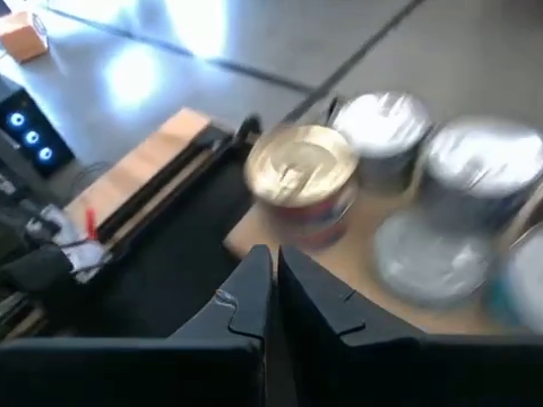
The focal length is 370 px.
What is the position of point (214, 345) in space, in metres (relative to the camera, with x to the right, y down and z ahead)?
(-0.005, 0.013, 0.035)

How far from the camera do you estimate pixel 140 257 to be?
0.561 metres

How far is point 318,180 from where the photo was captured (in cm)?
29.5

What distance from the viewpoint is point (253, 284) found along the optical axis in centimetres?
7.8

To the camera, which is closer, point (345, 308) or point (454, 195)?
point (345, 308)

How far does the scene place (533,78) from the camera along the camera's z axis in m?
1.906

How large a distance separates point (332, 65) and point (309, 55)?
0.188m

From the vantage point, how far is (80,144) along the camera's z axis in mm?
2116

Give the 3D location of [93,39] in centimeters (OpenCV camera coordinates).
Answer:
(-151.4, -139.8, 301.9)

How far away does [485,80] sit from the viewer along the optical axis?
1.956 meters

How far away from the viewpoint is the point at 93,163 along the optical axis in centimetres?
197.8

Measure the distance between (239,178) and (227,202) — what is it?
0.056m

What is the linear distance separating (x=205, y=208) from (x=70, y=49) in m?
3.113

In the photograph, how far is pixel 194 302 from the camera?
1.634 feet

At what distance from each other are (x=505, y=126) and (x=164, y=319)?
442mm

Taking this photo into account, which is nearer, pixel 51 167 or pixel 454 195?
pixel 454 195

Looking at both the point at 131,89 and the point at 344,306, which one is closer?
the point at 344,306

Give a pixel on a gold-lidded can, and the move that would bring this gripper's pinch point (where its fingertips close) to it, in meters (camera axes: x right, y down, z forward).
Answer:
(303,172), offset (0.022, -0.044, 0.193)
